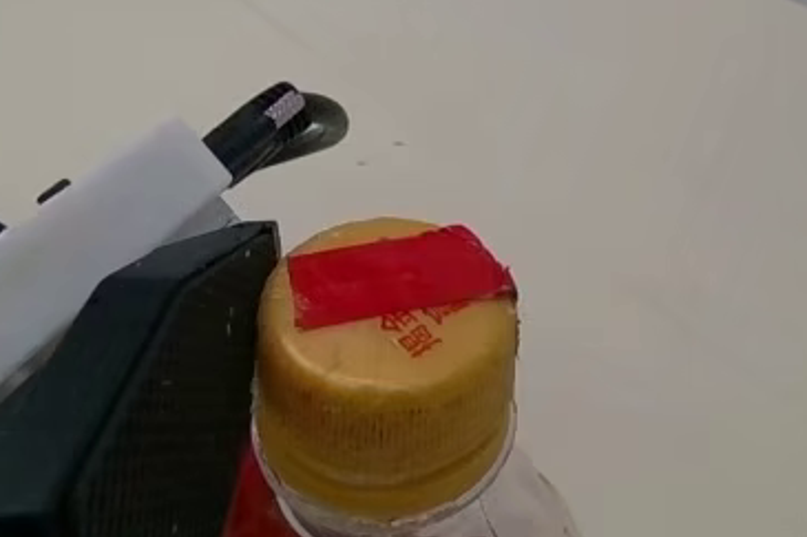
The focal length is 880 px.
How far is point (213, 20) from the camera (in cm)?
53.9
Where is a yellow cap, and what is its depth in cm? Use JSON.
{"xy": [388, 409], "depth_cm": 8.0}
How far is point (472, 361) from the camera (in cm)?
8.5
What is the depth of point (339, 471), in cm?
8.5
